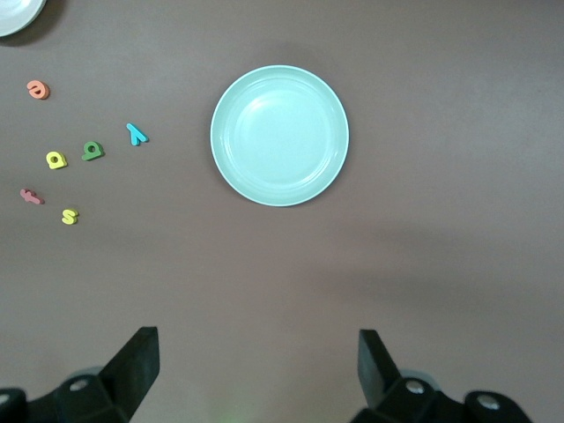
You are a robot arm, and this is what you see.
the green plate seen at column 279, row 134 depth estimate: 50.7cm
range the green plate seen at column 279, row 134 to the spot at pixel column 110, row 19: 29.1cm
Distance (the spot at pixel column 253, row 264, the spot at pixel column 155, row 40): 36.9cm
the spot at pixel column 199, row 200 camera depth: 54.1cm
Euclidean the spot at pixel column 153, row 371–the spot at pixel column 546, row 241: 61.7cm
